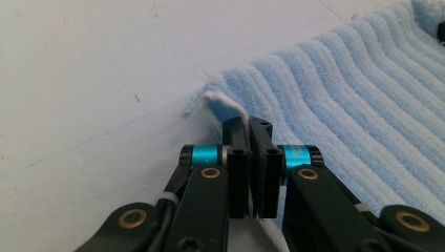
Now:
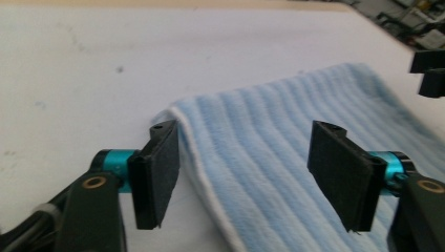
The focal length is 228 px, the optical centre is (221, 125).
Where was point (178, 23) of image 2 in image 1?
out of view
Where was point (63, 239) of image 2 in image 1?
on the gripper
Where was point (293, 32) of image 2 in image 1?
out of view
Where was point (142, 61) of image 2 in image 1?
out of view
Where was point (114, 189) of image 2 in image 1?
on the gripper
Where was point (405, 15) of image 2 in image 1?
out of view
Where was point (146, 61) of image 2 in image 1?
out of view
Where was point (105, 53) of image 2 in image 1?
out of view
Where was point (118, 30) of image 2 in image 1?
out of view
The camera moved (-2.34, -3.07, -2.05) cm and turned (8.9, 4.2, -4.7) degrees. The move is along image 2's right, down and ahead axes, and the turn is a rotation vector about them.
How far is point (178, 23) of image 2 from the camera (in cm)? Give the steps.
Same point in image 1: out of view, so can't triangulate
Depth: about 24.5 cm
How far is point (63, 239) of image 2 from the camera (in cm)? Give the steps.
Same point in image 1: it moves with the camera, so can't triangulate
Depth: about 4.5 cm
